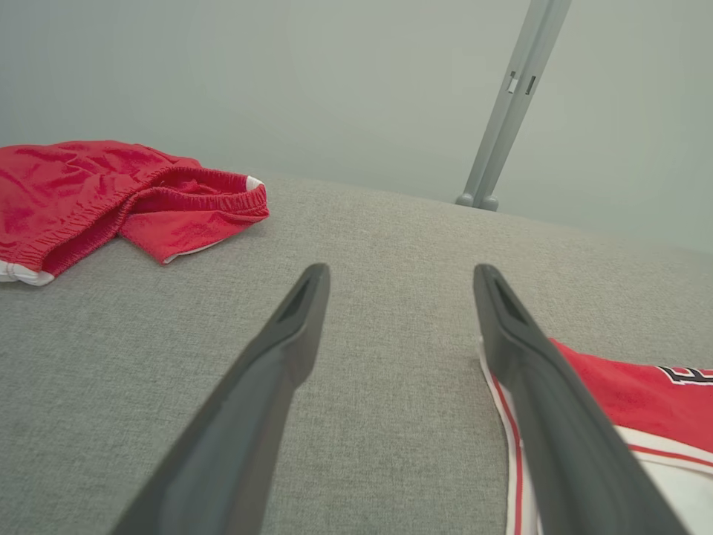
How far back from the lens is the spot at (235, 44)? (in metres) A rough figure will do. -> Around 0.60 metres
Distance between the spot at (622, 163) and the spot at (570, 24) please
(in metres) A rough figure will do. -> Around 0.30 metres
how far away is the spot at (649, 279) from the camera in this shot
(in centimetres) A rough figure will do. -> Around 37 centimetres
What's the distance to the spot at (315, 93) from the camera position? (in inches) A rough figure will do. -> Around 25 inches
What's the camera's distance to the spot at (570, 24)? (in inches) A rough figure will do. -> Around 21 inches
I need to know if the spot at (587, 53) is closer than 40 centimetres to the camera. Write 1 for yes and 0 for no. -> 0
